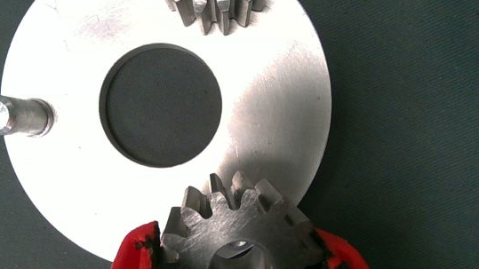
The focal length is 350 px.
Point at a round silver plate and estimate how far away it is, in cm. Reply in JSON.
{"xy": [101, 12], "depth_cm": 13.8}
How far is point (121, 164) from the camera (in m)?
0.14
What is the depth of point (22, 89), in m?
0.14
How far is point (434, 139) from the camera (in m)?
0.14
